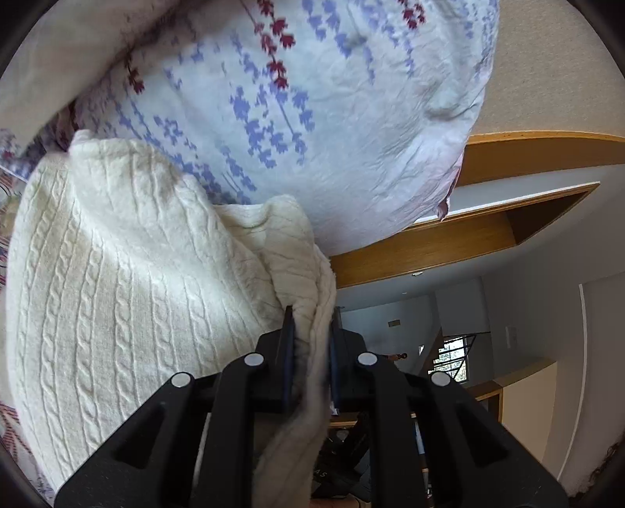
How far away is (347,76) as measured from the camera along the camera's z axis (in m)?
0.109

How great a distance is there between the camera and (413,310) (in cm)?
313.7

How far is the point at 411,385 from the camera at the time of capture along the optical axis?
6.8cm

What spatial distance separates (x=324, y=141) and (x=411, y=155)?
9.6cm

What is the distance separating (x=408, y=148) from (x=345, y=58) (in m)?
0.110

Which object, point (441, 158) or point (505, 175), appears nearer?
point (441, 158)

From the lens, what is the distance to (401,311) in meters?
3.187

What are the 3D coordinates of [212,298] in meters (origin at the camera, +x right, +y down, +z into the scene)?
(-0.049, 0.022, 0.111)

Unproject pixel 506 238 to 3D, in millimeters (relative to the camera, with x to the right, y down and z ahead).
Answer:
(1361, -113, 1255)

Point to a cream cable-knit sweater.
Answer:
[117,297]

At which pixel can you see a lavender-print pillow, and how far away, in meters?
[313, 117], 0.129 meters

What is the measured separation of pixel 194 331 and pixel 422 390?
99 millimetres

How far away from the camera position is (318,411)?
8.0cm

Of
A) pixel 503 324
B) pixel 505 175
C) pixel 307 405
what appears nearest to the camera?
pixel 307 405

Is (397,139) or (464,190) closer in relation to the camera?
(397,139)

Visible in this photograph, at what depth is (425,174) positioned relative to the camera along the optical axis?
8.69 inches

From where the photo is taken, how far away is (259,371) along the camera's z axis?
0.229 feet

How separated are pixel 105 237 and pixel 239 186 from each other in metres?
0.101

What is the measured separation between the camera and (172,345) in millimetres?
90
